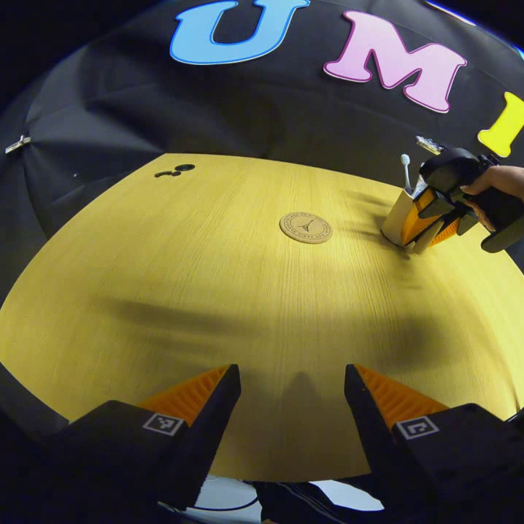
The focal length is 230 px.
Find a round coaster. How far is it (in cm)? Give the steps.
Position in the image: (306, 227)
Endpoints: (279, 221), (331, 234)
Size in the image = sqrt((331 - 279)**2 + (234 - 221)**2) = 54 px
Physical size ~ 9.0 cm
Distance = focal length * physical size / size in the image = 230 * 9.0 / 54 = 38.3 cm
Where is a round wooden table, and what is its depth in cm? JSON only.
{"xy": [210, 291], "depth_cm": 25.4}
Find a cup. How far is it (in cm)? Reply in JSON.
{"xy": [396, 217], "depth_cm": 37.9}
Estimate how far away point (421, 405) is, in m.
0.09
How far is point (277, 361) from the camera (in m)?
0.21
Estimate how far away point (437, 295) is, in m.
0.32
